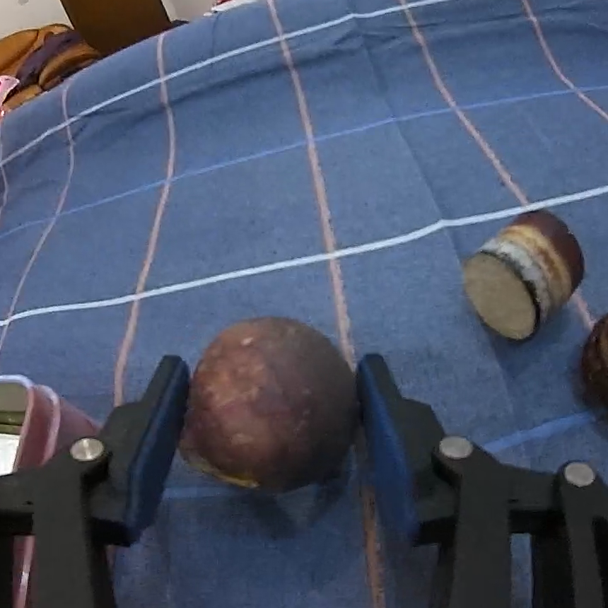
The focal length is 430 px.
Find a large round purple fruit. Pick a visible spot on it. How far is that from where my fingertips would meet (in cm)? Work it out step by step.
Where the fingertips would meet: pixel (271, 369), depth ~ 13.1 cm
Large round purple fruit: pixel (269, 403), depth ~ 9.3 cm
Forward = object depth - fingertip depth = 9.3 - 13.1 = -3.8 cm
Right of the fingertips ~ 0.0 cm
Down from the fingertips ~ -0.2 cm
Total distance = sqrt(forward**2 + right**2 + down**2) = sqrt((-3.8)**2 + 0.0**2 + (-0.2)**2) = 3.8 cm
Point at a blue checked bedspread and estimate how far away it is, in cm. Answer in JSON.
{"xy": [355, 127], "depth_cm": 23.8}
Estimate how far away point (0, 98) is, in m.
2.558
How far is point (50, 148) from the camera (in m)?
0.315
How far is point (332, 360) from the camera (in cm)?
10.6
